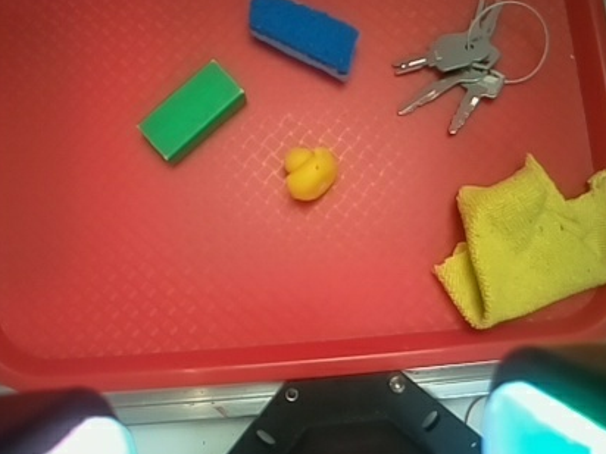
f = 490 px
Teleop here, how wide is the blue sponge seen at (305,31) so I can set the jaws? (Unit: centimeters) 3.1 centimeters
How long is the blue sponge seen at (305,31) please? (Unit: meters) 0.070 meters
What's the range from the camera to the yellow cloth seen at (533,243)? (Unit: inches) 10.7 inches
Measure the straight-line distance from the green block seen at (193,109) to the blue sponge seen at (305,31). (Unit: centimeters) 8.0 centimeters
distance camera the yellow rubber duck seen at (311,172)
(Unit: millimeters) 264 millimeters
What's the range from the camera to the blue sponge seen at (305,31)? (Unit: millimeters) 281 millimeters
